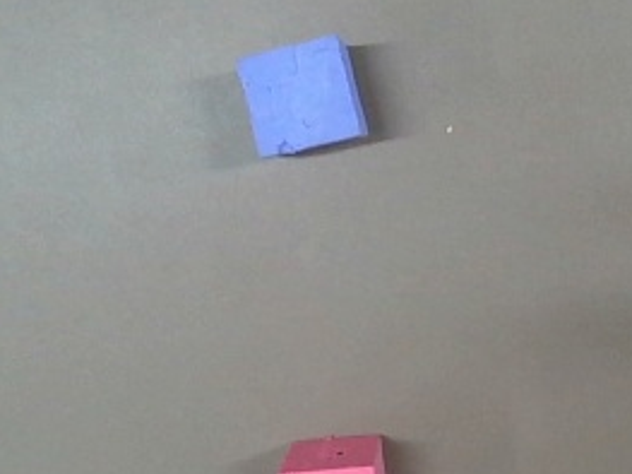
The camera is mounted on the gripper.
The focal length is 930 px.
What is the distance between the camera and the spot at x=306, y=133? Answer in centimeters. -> 55.3 cm
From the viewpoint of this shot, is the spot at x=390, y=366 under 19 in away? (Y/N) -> N
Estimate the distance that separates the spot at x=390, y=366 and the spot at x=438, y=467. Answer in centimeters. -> 7.7 cm
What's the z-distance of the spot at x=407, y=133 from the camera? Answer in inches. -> 23.5 in
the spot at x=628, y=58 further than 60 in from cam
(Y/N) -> N
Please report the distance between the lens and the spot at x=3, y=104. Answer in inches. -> 24.8 in
